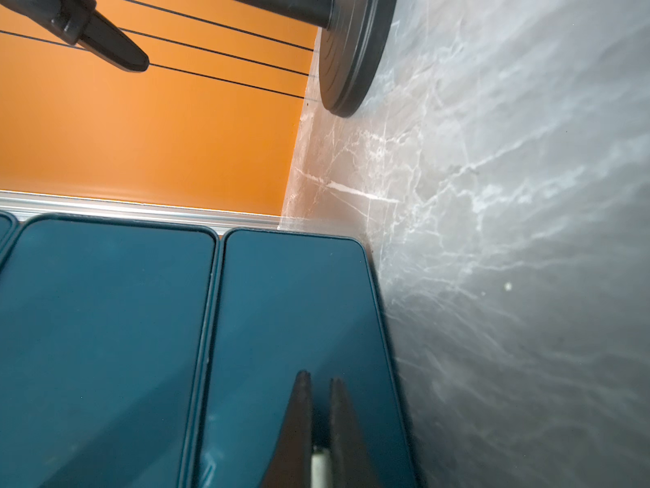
How far from the camera would you say the point at column 113, row 442 is?
a: 0.026 m
b: 0.083 m
c: 0.149 m
d: 0.046 m
=> b: 0.083 m
How far from the camera would you say the drawer at column 289, row 316 is?
a: 0.175 m
b: 0.117 m
=> b: 0.117 m
How far from the camera would you say the point at column 45, row 68 is?
a: 0.210 m
b: 0.403 m
=> b: 0.403 m
